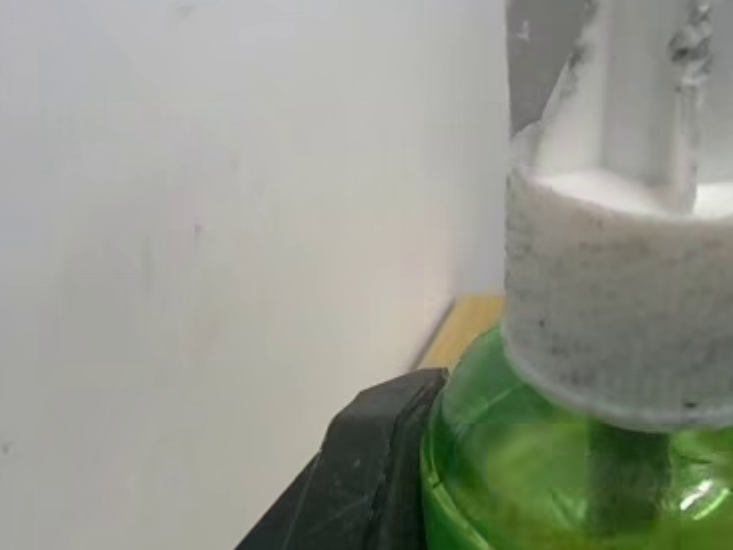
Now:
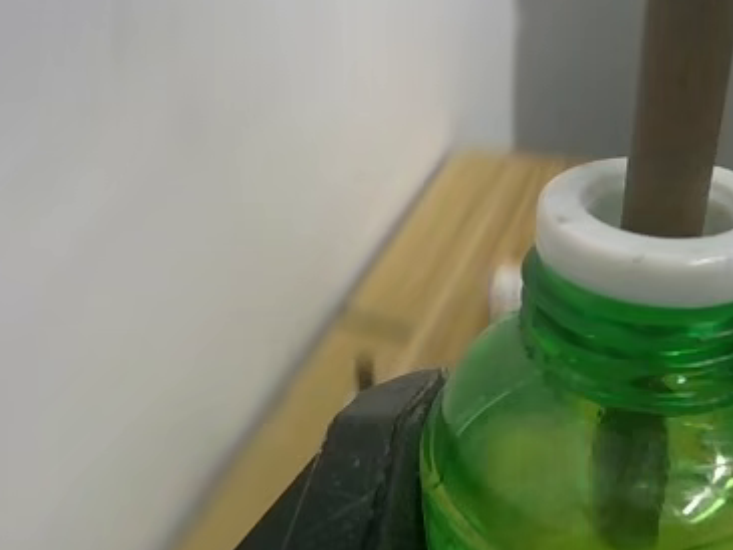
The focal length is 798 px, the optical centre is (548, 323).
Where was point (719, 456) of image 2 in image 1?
moved
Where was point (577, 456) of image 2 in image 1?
moved
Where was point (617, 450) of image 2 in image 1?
moved
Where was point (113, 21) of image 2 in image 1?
[124, 237]
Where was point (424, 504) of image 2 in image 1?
on the gripper
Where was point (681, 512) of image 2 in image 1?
moved
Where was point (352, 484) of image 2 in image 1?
on the gripper
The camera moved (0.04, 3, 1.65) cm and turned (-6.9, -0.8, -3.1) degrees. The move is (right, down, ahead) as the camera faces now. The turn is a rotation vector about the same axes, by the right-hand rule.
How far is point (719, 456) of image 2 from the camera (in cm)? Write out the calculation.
Same point in image 1: it moved, so can't triangulate
Depth by eye: about 6.8 cm
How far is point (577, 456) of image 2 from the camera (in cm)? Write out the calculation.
Same point in image 1: it moved, so can't triangulate
Depth by eye: about 6.8 cm
